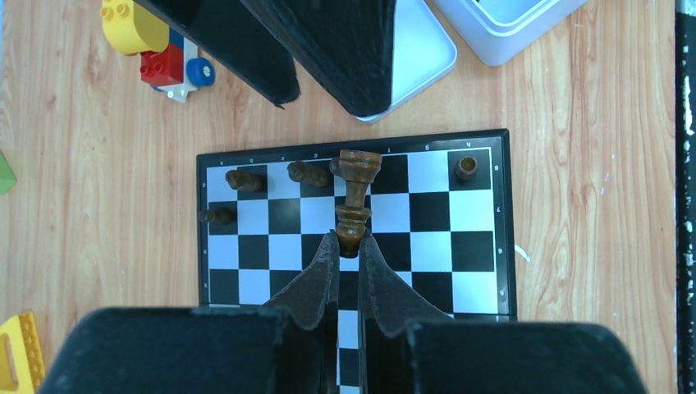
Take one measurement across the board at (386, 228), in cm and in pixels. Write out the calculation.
Real size ≈ 27.7 cm
Opposite edges: (199, 234), (512, 225)
Size in pixels = √((512 − 199)² + (234 − 225)²) = 313 px
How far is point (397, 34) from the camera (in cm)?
30.8
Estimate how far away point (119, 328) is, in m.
0.033
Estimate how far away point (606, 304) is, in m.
0.264
